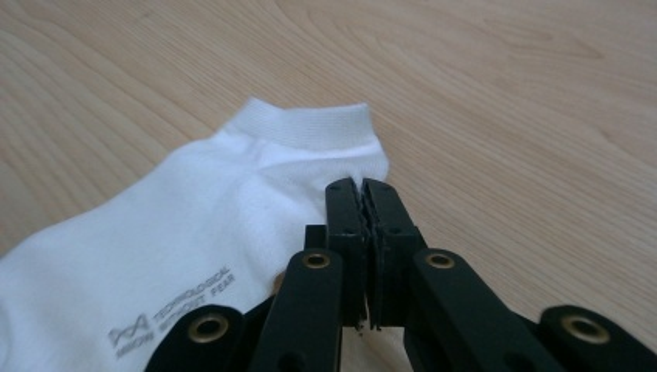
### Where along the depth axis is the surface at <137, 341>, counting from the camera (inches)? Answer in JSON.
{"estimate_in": 3.4}

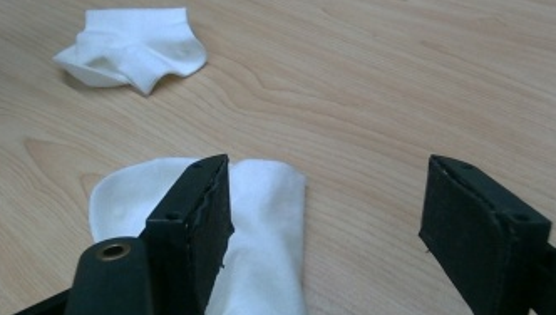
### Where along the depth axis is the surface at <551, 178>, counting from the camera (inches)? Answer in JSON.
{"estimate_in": 7.4}

